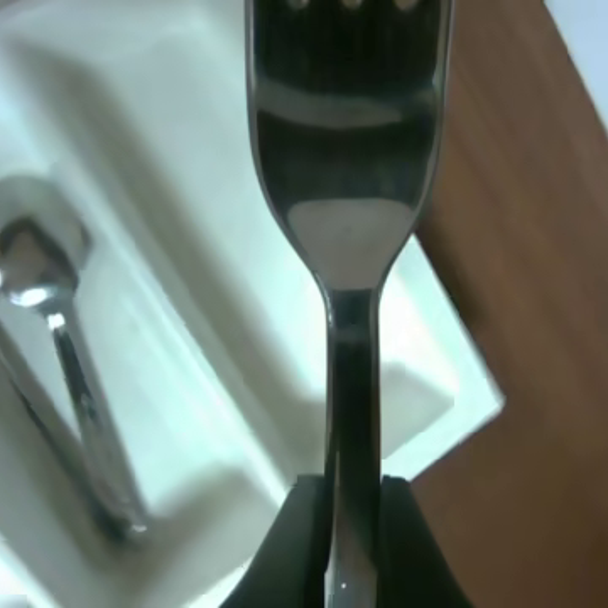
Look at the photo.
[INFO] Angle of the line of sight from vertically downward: 17 degrees
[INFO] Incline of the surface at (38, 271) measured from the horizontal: 15 degrees
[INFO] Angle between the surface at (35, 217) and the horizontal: 18 degrees
